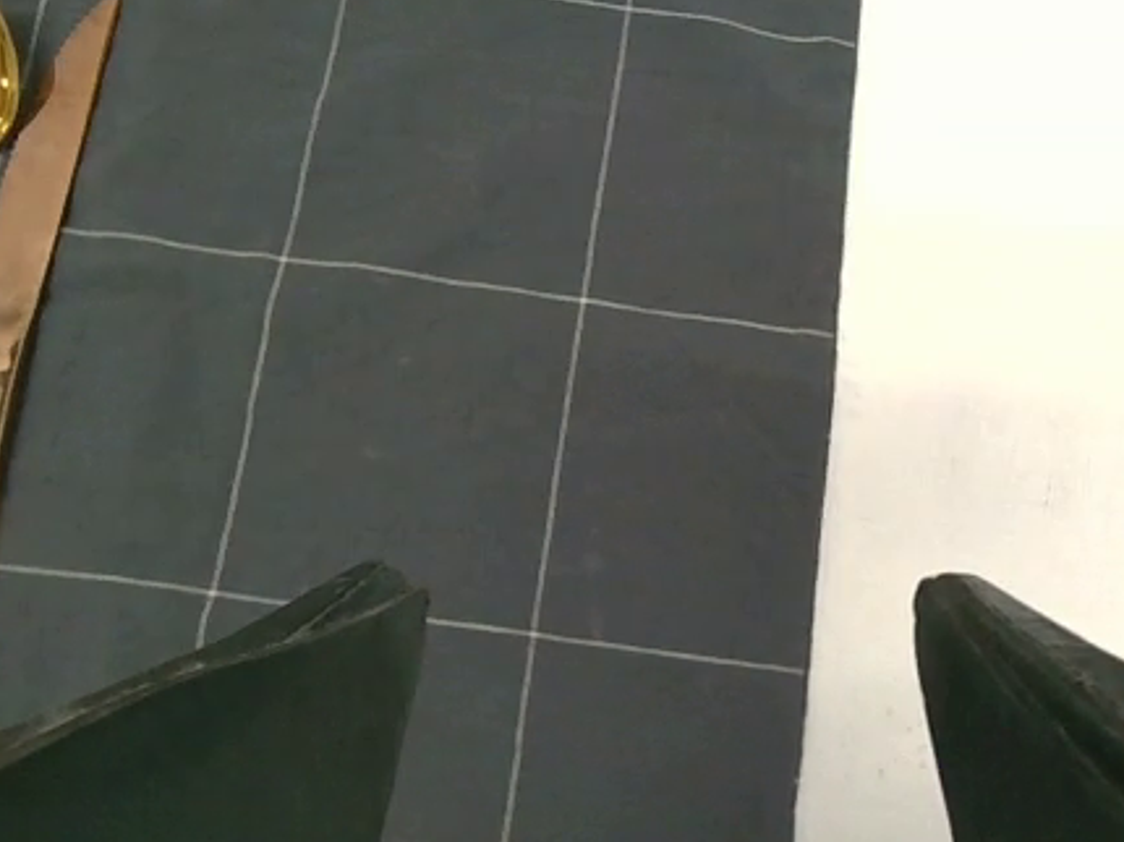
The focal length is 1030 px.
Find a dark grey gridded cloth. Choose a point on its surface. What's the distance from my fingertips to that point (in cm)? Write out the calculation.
Where the fingertips would meet: at (663, 596), depth ≈ 14.9 cm
Dark grey gridded cloth: at (482, 173), depth ≈ 30.4 cm
Ahead = object depth - fingertip depth = 30.4 - 14.9 = 15.5 cm
Right of the fingertips ≈ -5.6 cm
Down from the fingertips ≈ -10.6 cm
Total distance = sqrt(ahead^2 + right^2 + down^2) = sqrt(15.5^2 + (-5.6)^2 + (-10.6)^2) = 19.6 cm
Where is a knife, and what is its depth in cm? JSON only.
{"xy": [16, 252], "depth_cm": 28.8}
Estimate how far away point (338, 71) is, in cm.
30.7
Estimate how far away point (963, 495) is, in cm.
29.5
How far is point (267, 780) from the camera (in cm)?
9.8
